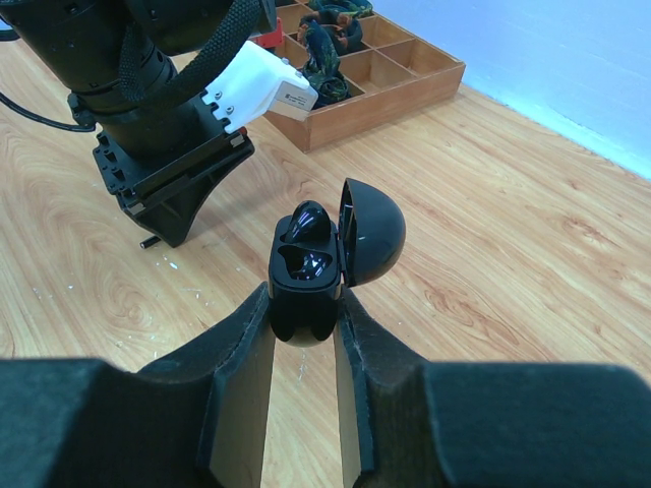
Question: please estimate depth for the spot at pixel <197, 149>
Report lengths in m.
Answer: Approximately 0.258m.

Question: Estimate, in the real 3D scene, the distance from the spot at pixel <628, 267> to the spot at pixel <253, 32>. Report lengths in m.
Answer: My estimate is 0.403m.

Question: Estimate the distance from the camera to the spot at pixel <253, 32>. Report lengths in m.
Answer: About 0.189m from the camera.

